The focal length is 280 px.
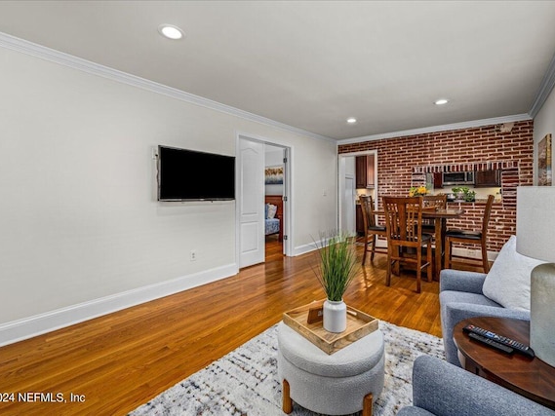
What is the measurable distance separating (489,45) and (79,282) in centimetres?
417

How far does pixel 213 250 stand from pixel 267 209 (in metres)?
3.23

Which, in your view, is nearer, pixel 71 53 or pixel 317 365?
pixel 317 365

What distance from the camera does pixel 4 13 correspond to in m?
1.99

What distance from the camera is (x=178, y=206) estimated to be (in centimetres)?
343

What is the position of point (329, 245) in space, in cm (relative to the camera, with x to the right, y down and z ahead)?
(28, 19, 145)

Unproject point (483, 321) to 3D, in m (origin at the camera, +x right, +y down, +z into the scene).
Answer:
(0.99, 0.54, 1.29)

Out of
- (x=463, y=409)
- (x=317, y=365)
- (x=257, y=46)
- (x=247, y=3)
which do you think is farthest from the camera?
(x=257, y=46)

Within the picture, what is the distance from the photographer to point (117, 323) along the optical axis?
2633 mm

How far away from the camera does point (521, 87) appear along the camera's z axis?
310 centimetres

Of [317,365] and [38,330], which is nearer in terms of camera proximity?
[317,365]

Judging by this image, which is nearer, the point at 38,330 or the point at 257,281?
the point at 38,330

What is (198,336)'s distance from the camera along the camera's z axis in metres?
2.34

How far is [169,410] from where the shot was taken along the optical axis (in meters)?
1.54

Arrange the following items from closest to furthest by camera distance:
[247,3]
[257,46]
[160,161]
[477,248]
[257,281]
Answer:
[247,3] < [257,46] < [160,161] < [257,281] < [477,248]

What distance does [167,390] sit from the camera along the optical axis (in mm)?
1698

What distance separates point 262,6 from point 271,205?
5.30 metres

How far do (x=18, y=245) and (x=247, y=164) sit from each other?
113 inches

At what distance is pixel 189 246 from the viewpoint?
355 cm

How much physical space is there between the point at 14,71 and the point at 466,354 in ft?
11.6

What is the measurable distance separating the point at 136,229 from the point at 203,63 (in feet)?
6.01

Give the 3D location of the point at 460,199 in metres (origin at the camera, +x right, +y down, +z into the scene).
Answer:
(3.29, -0.16, 4.83)

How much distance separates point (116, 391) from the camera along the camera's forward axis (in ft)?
5.67
